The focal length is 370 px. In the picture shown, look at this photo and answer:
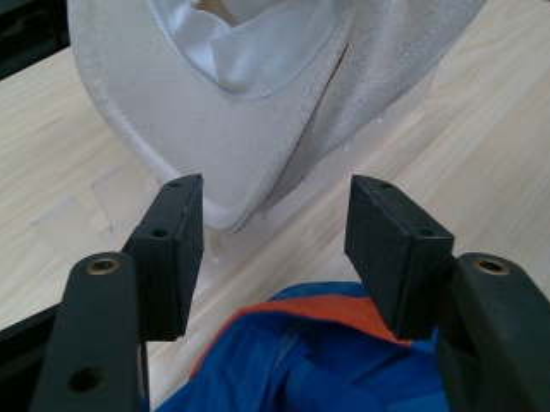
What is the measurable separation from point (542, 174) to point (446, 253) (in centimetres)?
25.5

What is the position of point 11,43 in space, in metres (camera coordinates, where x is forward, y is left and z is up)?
(1.671, 1.243, 0.766)

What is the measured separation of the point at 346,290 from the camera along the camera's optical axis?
8.06 inches

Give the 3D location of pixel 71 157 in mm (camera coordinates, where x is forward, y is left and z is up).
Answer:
(307, 174, 42)

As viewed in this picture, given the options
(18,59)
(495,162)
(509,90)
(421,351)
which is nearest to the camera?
(421,351)

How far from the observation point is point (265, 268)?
0.790 feet

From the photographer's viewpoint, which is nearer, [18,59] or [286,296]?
[286,296]

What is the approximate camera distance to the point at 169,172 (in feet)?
0.662

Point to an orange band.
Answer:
(318, 309)

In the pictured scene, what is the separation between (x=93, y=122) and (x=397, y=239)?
32.7 centimetres

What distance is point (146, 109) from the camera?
0.201 meters

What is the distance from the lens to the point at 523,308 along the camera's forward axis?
0.212 ft

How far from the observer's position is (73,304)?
0.062 m

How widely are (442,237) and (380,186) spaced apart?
30 millimetres

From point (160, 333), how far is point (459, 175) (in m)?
0.260

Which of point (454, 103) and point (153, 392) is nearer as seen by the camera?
point (153, 392)

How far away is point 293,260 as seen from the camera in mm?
244

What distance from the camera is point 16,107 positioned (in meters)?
0.353
